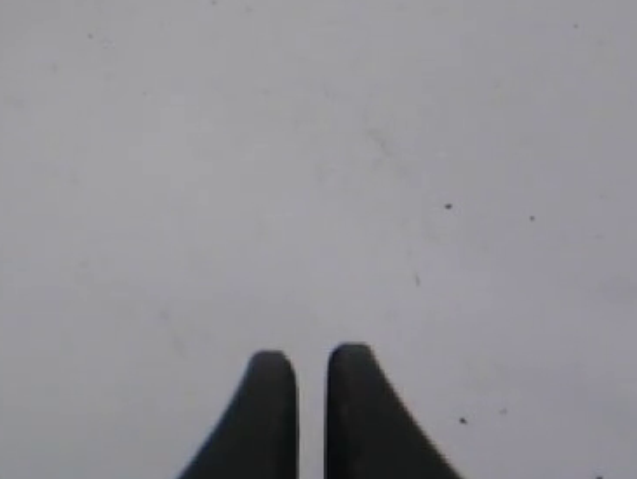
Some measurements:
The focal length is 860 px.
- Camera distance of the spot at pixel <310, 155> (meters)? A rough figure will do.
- 0.20 meters
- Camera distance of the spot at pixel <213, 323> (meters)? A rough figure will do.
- 0.19 meters
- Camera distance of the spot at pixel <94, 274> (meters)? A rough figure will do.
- 0.19 meters
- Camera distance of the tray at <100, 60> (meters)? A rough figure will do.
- 0.21 meters
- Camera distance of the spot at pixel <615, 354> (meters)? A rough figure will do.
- 0.18 meters
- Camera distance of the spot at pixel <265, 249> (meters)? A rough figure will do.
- 0.19 meters
